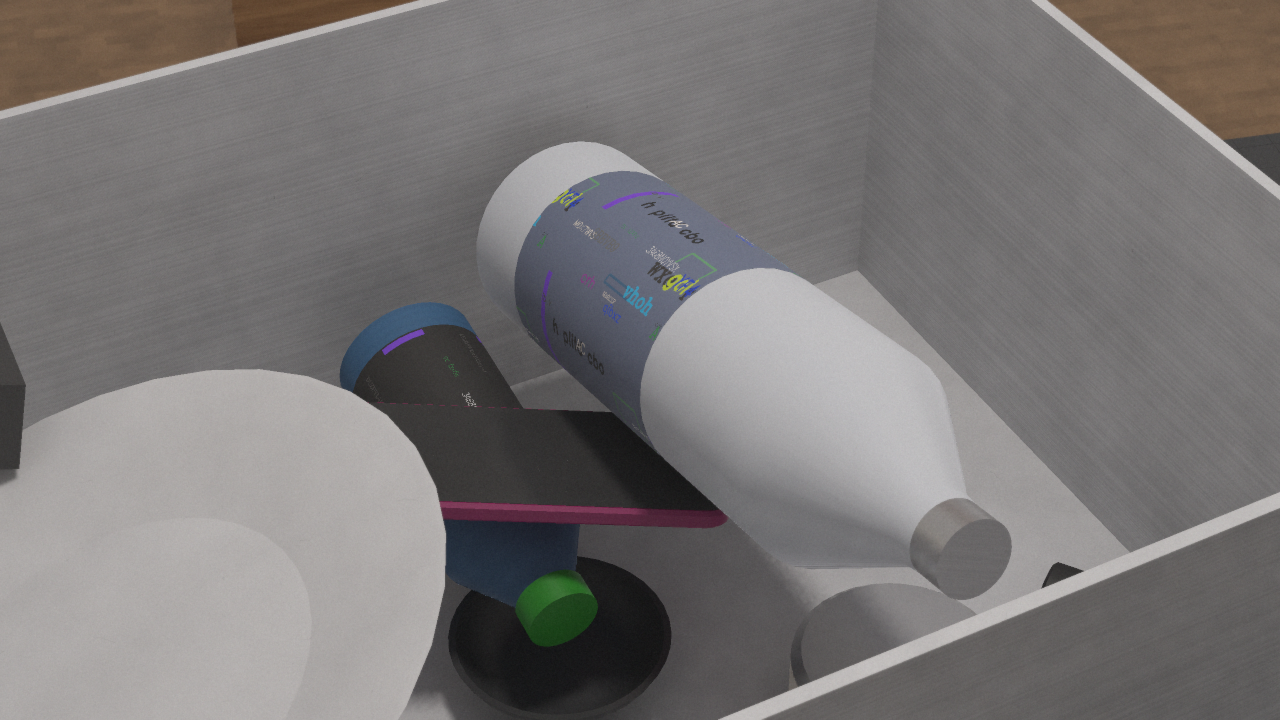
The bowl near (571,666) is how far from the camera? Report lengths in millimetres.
939 mm
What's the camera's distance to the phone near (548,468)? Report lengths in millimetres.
895 mm
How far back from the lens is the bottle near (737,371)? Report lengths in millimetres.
807 mm
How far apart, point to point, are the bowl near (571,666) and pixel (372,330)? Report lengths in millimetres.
166 mm
